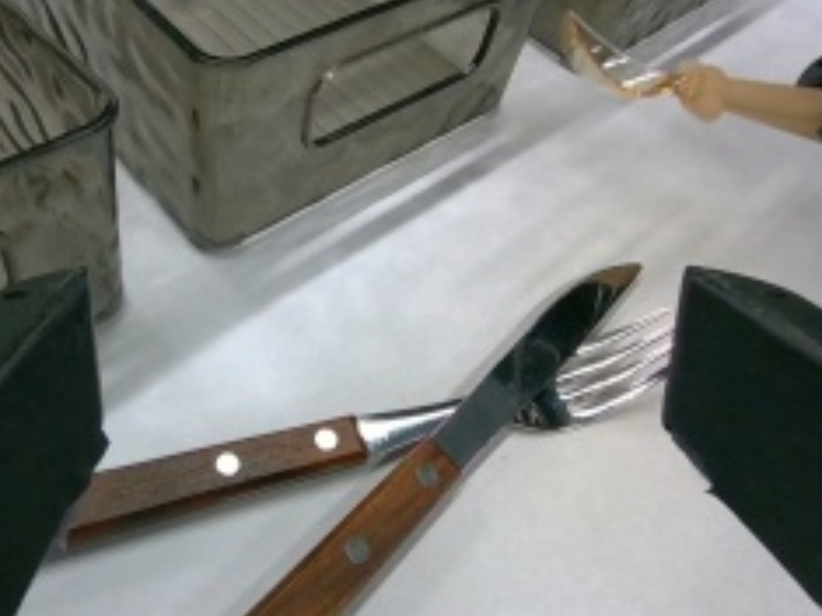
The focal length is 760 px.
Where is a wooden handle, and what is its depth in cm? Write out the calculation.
Position in the image: (316, 603)
Edge pixels: (311, 555), (355, 600)
Span in the image = sqrt((355 - 311)**2 + (600 - 555)**2) = 63 px
True span ~ 1.4 cm
Distance from the camera = focal length * true span / span in the image = 760 * 1.4 / 63 = 16.9 cm
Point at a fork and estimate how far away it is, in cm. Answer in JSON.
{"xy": [141, 491], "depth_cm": 18.5}
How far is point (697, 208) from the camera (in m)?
0.291
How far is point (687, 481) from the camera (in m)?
0.215
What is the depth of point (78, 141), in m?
0.166
